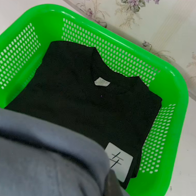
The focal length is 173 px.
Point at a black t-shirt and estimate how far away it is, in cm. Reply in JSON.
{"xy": [85, 100], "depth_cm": 38.3}
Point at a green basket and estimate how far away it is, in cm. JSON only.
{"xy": [173, 92], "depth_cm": 35.6}
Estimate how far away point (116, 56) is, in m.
0.40
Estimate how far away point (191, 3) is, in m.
0.36
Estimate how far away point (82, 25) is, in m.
0.39
